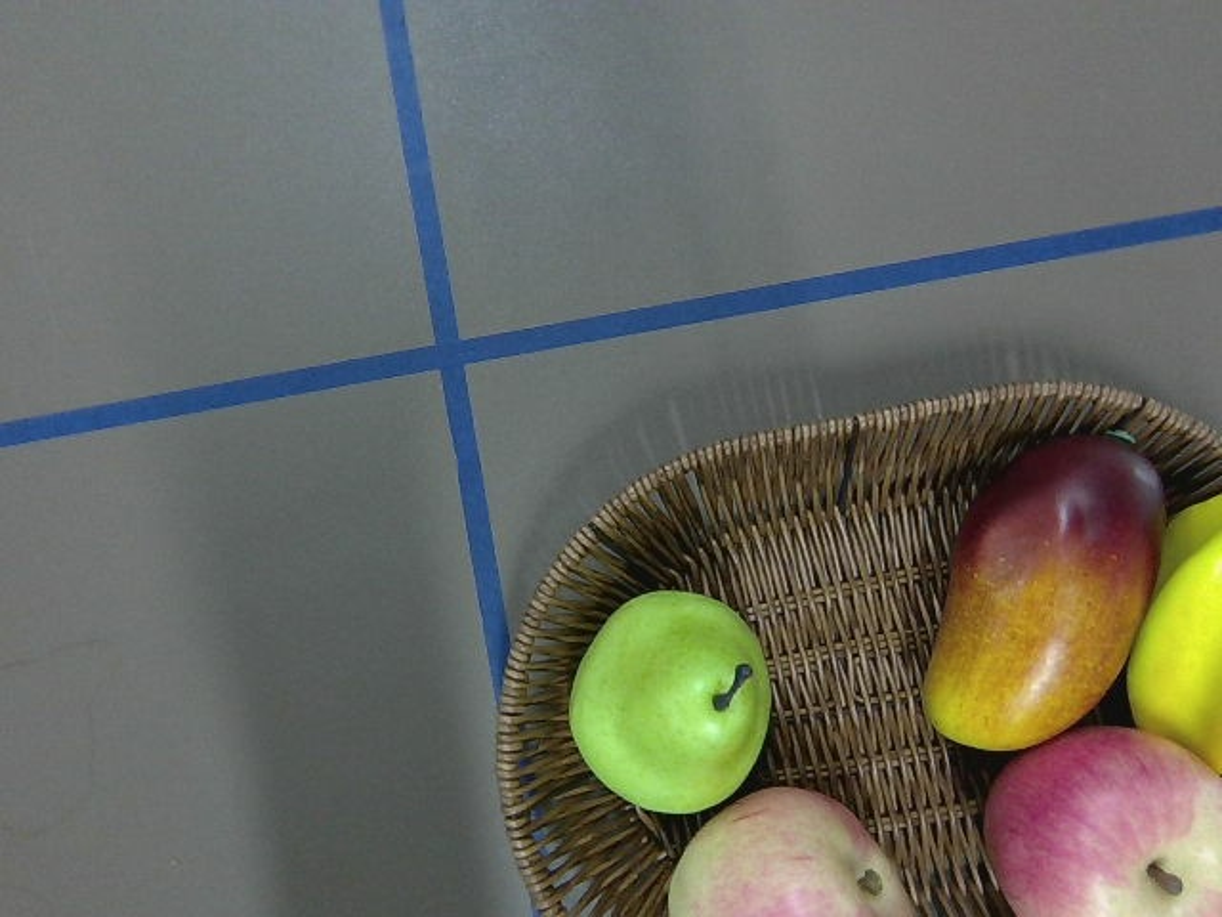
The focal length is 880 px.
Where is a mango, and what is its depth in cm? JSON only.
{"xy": [1041, 593], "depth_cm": 29.8}
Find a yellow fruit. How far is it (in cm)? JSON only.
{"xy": [1184, 631], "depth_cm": 29.4}
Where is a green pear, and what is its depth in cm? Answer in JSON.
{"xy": [669, 698], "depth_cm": 27.5}
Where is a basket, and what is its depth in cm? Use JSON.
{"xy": [821, 574], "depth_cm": 35.1}
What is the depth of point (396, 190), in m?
0.36
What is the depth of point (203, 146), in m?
0.36
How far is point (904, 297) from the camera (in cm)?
36.4
